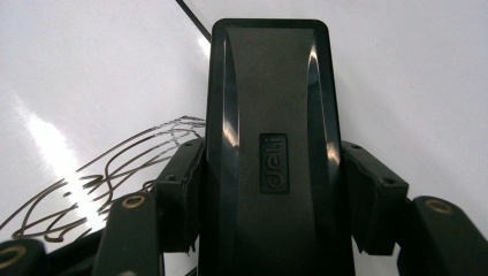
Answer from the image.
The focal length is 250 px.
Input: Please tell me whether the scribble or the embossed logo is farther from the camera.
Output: scribble
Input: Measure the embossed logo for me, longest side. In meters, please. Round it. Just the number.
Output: 0.02
